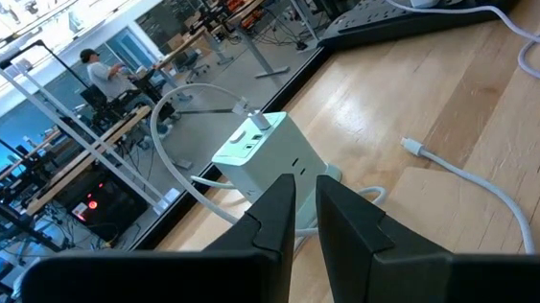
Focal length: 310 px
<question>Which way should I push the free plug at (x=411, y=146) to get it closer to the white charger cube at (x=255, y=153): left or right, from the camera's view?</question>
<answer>left</answer>
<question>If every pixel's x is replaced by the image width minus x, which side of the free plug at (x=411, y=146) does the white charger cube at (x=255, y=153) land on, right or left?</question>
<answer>right</answer>
